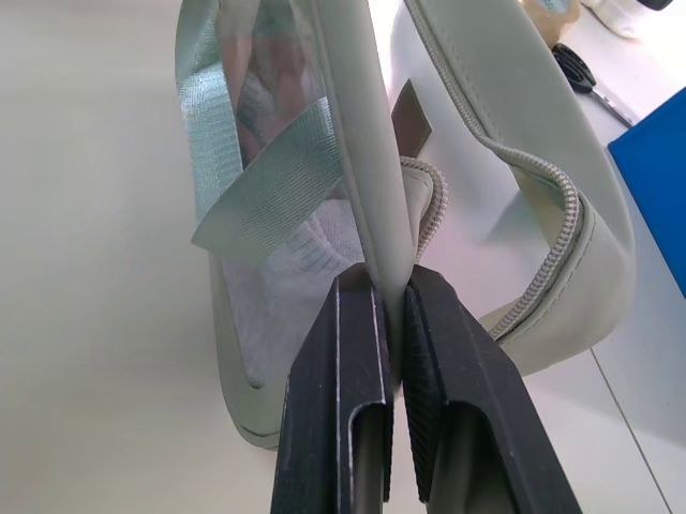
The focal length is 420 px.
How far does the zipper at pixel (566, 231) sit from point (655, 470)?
Approx. 28.3 centimetres.

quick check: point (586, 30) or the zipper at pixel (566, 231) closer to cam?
The zipper at pixel (566, 231).

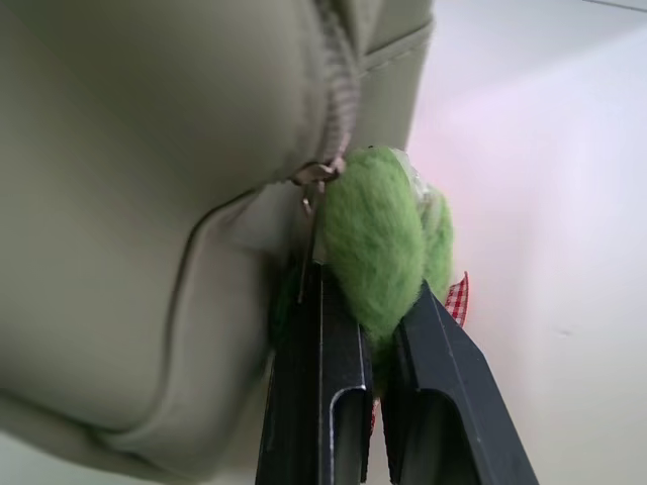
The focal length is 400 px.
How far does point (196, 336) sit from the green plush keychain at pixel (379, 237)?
Approx. 3.3 centimetres.

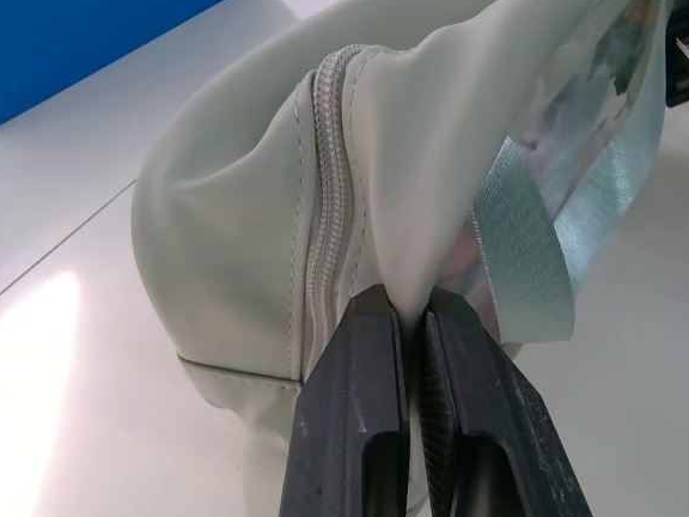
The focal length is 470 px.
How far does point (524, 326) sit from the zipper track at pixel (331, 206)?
Approx. 6.4 centimetres.

